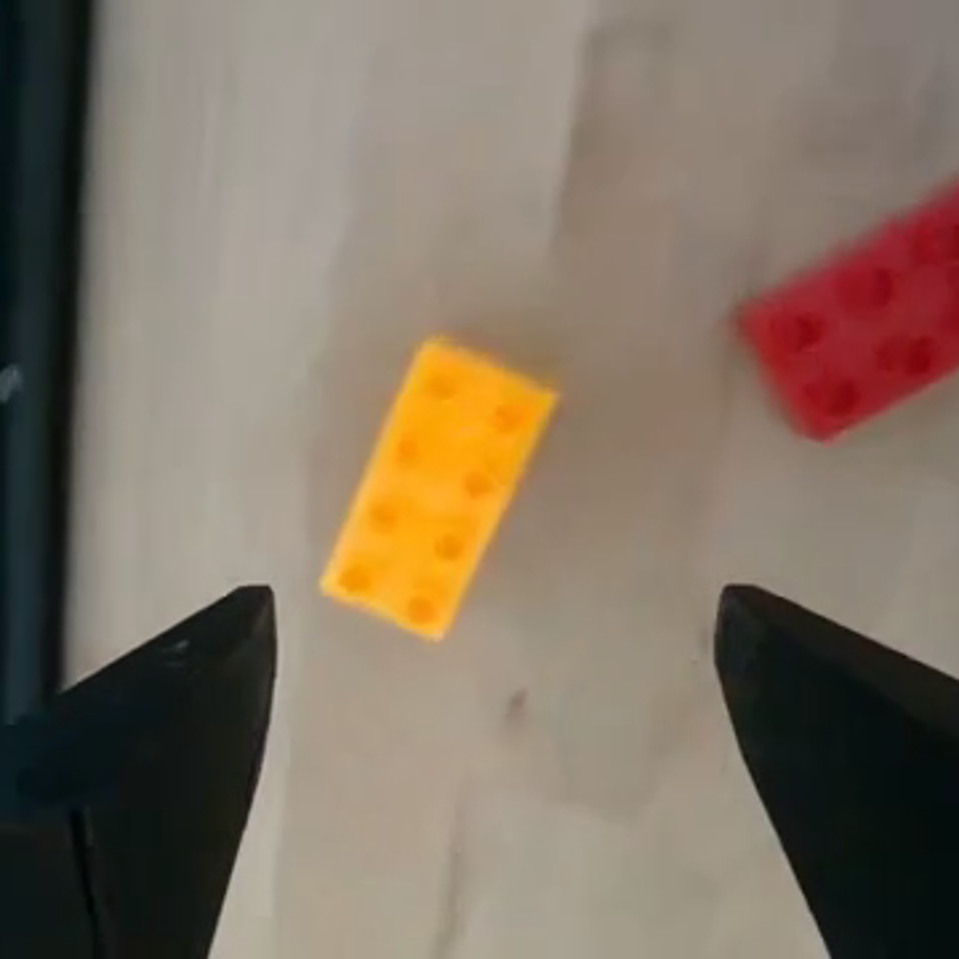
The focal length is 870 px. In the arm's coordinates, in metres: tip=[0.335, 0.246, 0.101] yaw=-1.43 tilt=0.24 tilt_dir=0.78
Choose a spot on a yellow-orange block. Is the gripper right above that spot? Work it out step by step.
Yellow-orange block: at (438, 486)
Spot straight below the gripper: (530, 501)
Error right in the image: about -0.019 m
Error up in the image: about 0.007 m
Image right, in the arm's axes = (cos(yaw), sin(yaw)) = (cos(-1.43), sin(-1.43)) = (0.140, -0.990)
Image up, in the arm's axes = (-sin(yaw), cos(yaw)) = (0.990, 0.140)
Move = error right * image right + error up * image up = -0.019 * (0.140, -0.990) + 0.007 * (0.990, 0.140) = (0.004, 0.020) m
Target = tip + move = (0.335, 0.246) + (0.004, 0.020) = (0.339, 0.266) m
Distance to move = sqrt(0.004^2 + 0.020^2) = 0.02040 m
Lined up (within 0.02 m)? 0.02040 >= 0.02, so no
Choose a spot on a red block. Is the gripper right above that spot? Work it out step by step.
Red block: at (920, 259)
Spot straight below the gripper: (530, 501)
Error right in the image: about 0.076 m
Error up in the image: about 0.054 m
Image right, in the arm's axes = (cos(yaw), sin(yaw)) = (cos(-1.43), sin(-1.43)) = (0.140, -0.990)
Image up, in the arm's axes = (-sin(yaw), cos(yaw)) = (0.990, 0.140)
Move = error right * image right + error up * image up = 0.076 * (0.140, -0.990) + 0.054 * (0.990, 0.140) = (0.064, -0.068) m
Target = tip + move = (0.335, 0.246) + (0.064, -0.068) = (0.399, 0.178) m
Distance to move = sqrt(0.064^2 + (-0.068)^2) = 0.093 m
Lined up (within 0.02 m)? 0.093 >= 0.02, so no
